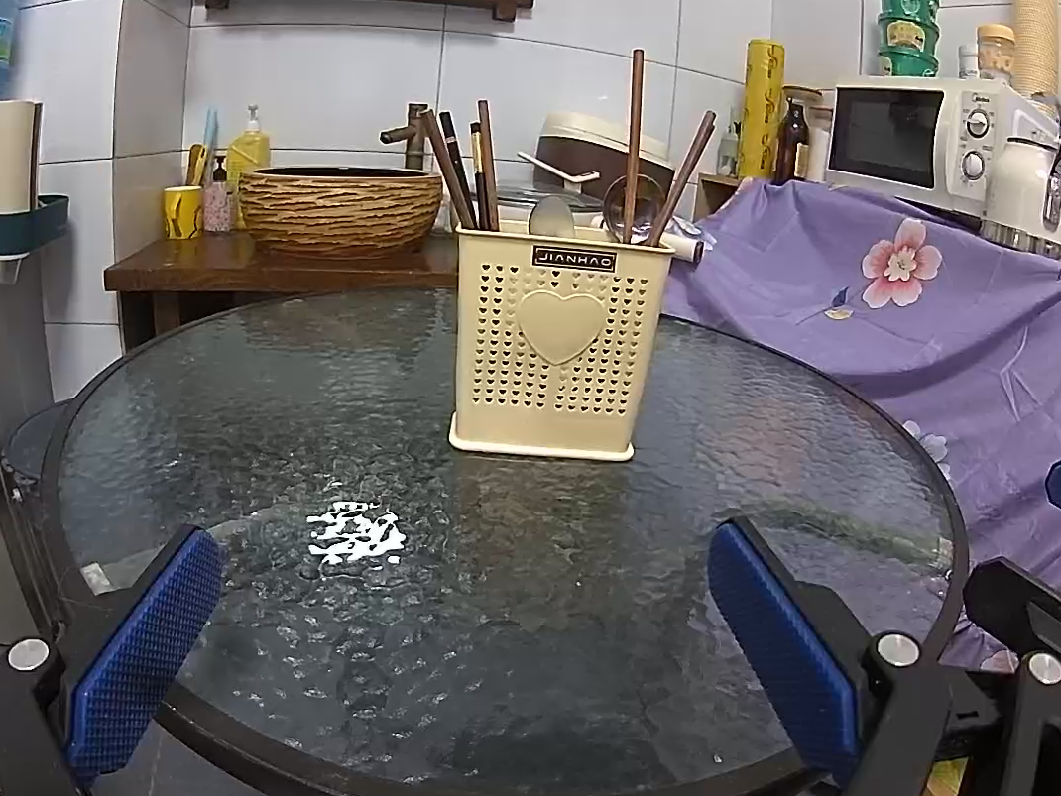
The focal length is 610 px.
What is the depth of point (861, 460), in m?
0.443
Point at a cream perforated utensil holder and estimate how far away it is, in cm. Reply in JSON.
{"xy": [557, 325], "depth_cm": 39.7}
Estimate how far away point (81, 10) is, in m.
0.780
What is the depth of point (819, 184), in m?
1.083
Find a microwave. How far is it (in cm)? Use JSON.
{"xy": [921, 142], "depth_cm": 83.2}
